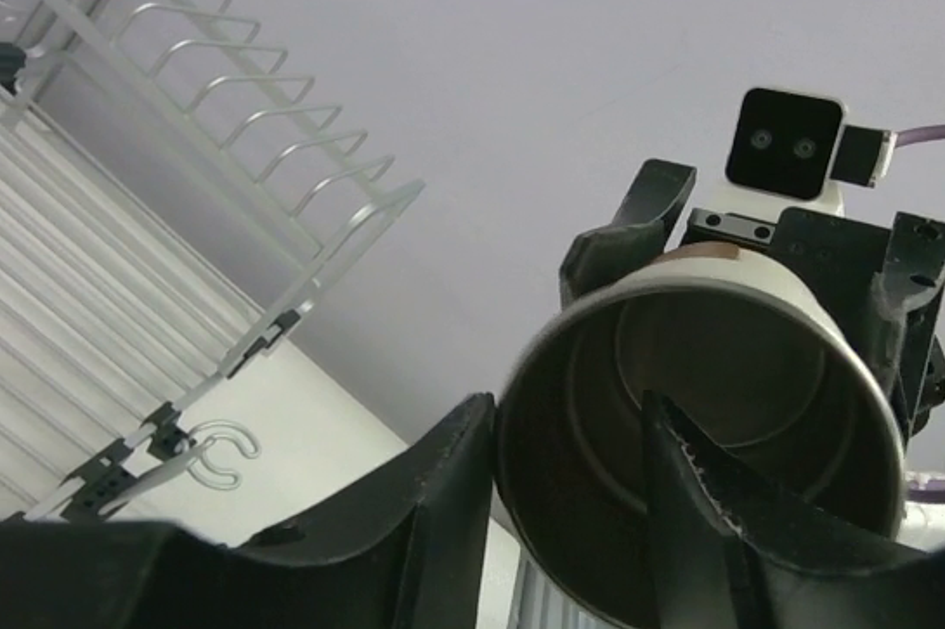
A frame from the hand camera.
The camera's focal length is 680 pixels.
camera to the shiny cup at (727,408) distance pls
Report lengths in centimetres. Roughly is fine. Just the number.

18

Horizontal alignment with the shiny cup at (727,408) requires moving which way, left or right?

right

